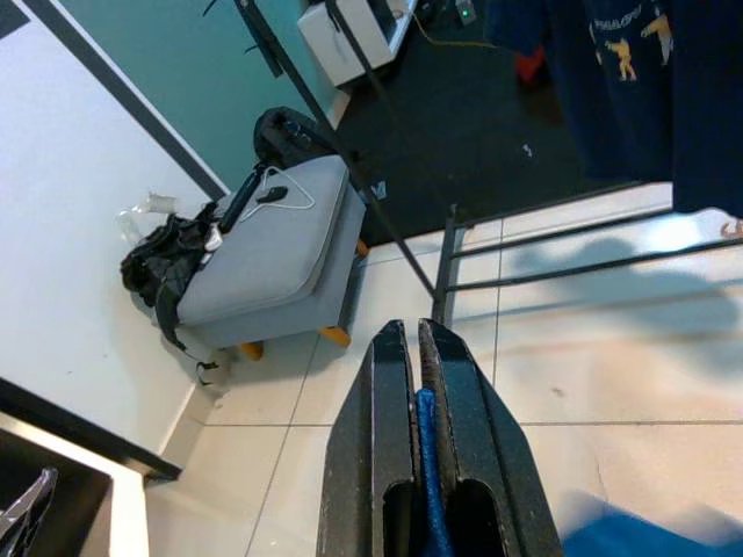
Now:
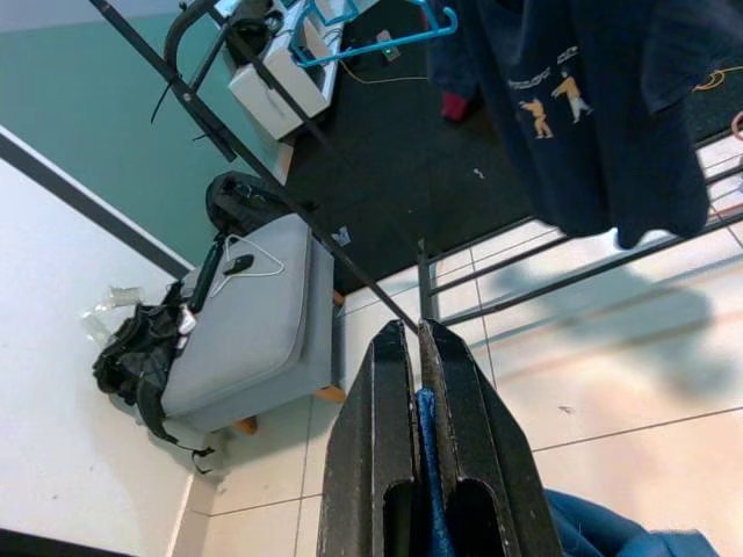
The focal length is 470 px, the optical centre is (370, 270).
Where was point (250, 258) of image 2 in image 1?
[284, 190]
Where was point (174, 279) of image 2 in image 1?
[210, 199]
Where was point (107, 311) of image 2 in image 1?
[141, 214]
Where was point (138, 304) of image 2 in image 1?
[172, 214]
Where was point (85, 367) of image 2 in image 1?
[114, 262]
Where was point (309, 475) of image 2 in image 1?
[301, 406]
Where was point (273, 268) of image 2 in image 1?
[304, 203]
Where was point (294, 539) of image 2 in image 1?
[276, 460]
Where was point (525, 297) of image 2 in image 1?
[546, 276]
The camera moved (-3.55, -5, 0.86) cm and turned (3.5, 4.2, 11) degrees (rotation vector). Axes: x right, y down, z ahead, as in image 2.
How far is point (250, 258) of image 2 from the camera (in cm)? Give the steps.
Match in image 1: (284, 190)
Lens distortion: small
Without the rotation = (284, 190) rotated by (-3.5, -4.2, -11) degrees = (238, 239)
Shift in y = 239 − 258 = -19 px
Pixels from centre = 239 − 270 = -31 px
Depth = (focal length × move down − pixels from centre × move ahead) / shift = (470 × (-5) − (-31) × 0.86) / (-19) = (-2350 − (-26.66)) / (-19) = -2323.34 / (-19) = 122.3 cm
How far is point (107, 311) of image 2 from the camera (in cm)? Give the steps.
Match in image 1: (141, 214)
Lens distortion: small
Without the rotation = (141, 214) rotated by (-3.5, -4.2, -11) degrees = (94, 291)
Shift in y = 291 − 311 = -20 px
Pixels from centre = 291 − 270 = 21 px
Depth = (focal length × move down − pixels from centre × move ahead) / shift = (470 × (-5) − 21 × 0.86) / (-20) = (-2350 − 18.06) / (-20) = -2368.06 / (-20) = 118.4 cm
